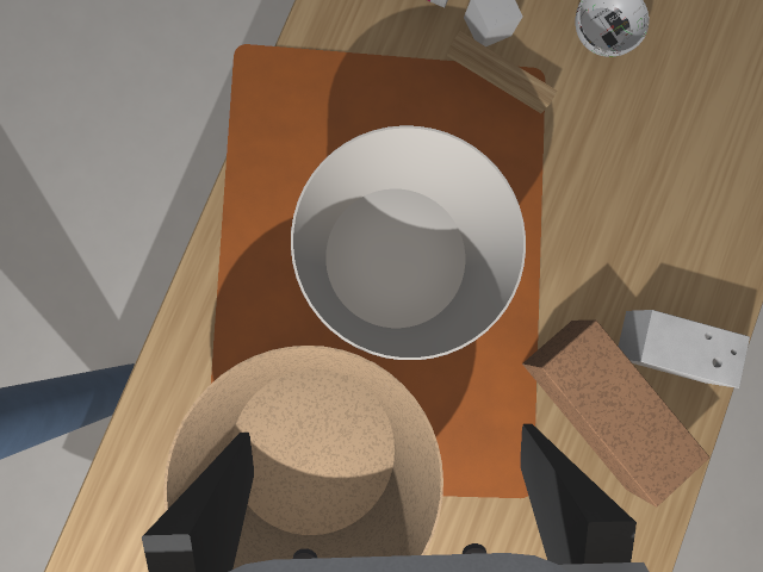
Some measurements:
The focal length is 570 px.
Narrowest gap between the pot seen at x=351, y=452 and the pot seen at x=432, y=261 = 5 mm
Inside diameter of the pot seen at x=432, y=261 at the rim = 179 mm
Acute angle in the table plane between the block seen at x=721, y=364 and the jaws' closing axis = 17°
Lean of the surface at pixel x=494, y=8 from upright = 90°
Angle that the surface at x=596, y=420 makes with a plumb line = 89°
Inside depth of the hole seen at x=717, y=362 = 8 mm
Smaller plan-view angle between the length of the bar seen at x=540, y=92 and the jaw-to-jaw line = 32°
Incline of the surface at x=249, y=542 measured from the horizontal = 77°
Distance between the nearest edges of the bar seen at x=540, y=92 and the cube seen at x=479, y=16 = 8 mm
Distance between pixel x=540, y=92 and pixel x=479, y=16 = 92 mm
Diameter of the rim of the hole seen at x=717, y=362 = 10 mm
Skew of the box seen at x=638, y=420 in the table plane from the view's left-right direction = 50°
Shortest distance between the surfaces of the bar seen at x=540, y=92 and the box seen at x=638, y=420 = 209 mm
